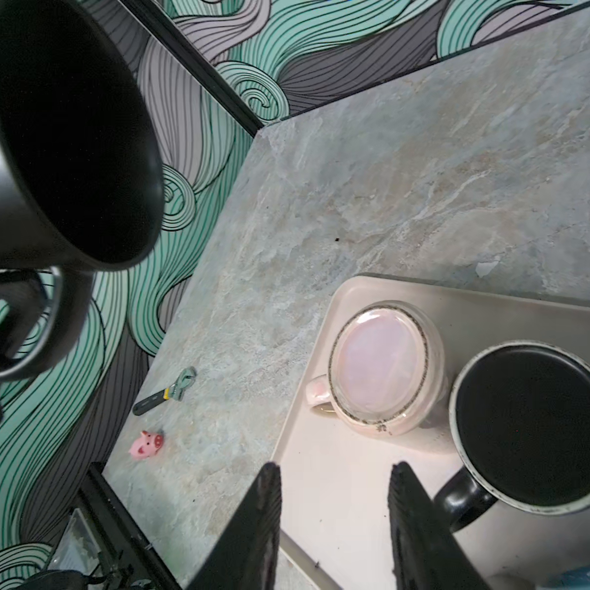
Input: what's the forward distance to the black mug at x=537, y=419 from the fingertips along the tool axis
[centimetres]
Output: 6.6
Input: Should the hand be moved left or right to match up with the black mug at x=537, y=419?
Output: right
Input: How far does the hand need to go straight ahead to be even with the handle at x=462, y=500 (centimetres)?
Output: 5.9
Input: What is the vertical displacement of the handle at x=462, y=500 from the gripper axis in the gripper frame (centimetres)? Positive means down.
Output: 9.7
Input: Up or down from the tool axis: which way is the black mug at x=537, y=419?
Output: down
